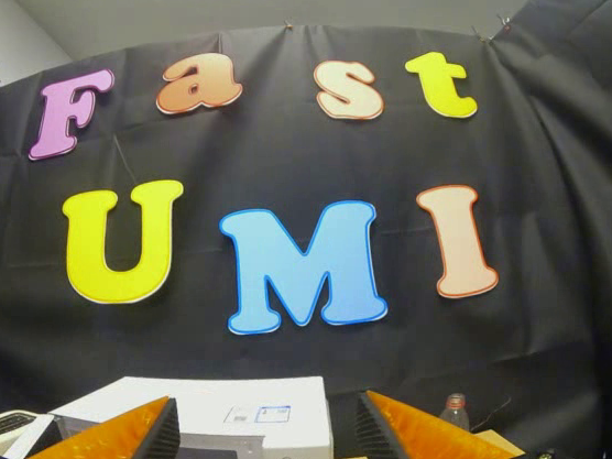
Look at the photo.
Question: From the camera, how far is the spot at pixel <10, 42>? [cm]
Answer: 111.7 cm

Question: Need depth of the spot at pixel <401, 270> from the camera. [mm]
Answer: 761 mm

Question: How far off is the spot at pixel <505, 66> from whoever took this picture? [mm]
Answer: 862 mm

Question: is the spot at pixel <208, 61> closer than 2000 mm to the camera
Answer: yep

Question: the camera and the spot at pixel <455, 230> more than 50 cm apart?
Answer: yep

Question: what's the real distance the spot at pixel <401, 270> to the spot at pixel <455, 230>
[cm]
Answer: 17.5 cm

